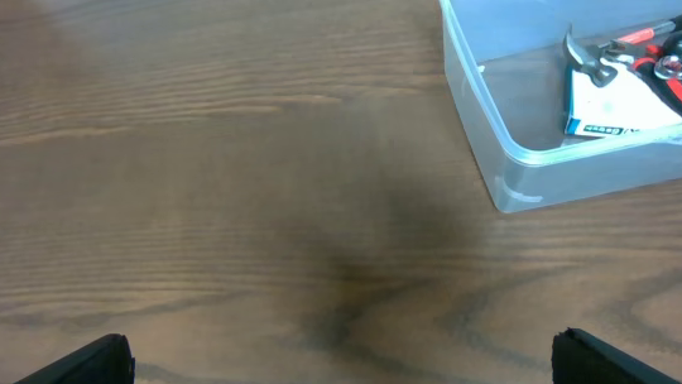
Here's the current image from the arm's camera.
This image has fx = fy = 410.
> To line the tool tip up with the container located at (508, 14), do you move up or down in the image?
Up
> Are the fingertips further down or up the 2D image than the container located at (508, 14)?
Down
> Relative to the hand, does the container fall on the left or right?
Right
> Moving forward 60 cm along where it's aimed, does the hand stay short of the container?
No
